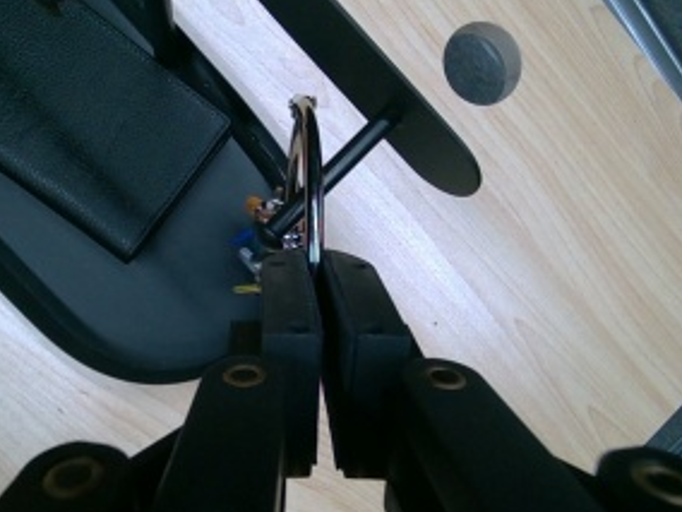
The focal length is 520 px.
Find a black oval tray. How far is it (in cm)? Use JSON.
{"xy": [6, 287], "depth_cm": 28.5}
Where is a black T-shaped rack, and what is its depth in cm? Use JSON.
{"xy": [375, 87], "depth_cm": 11.7}
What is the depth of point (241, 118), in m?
0.292
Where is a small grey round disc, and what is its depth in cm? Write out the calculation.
Location: (481, 61)
Edges: (481, 22), (481, 104)
Apparent size = 104 − 22 = 82 px
Real size ≈ 4.9 cm
Distance = focal length × real size / apparent size = 520 × 4.9 / 82 = 31.1 cm
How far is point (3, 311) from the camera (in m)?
0.286
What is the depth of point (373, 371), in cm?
8.0
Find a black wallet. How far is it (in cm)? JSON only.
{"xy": [27, 97], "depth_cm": 28.2}
